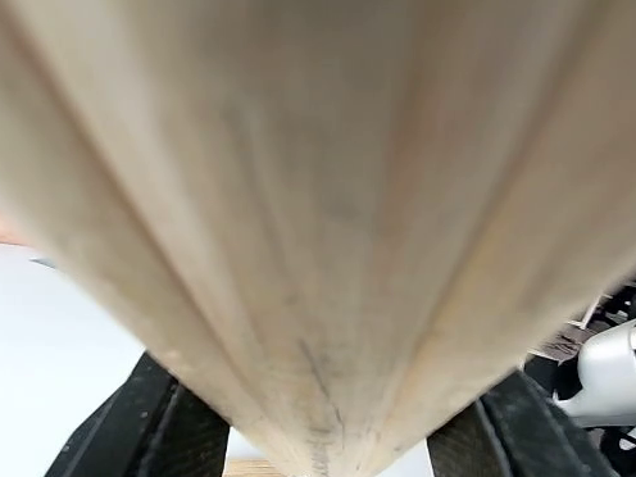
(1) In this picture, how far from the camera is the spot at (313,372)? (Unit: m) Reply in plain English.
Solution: The estimated depth of the spot at (313,372) from the camera is 0.056m.
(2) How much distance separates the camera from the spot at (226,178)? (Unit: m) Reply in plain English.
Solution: Looking through the camera, the spot at (226,178) is about 0.041m away.
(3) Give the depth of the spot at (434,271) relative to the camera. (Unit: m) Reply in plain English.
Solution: Seen from the camera, the spot at (434,271) lies at a depth of 0.046m.
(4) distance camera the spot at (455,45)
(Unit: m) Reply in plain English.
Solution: Along the camera's viewing axis, the spot at (455,45) is 0.036m out.
